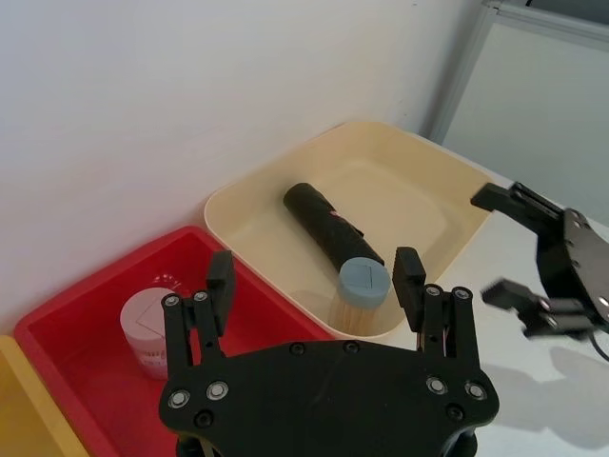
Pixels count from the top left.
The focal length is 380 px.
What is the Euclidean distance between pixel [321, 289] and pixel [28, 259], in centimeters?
About 30.2 cm.
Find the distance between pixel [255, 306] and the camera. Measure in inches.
Maybe 14.5 in.
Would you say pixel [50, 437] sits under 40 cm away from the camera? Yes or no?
yes
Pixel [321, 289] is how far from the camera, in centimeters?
Looks like 46.8 cm.
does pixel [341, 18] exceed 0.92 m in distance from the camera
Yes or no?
no
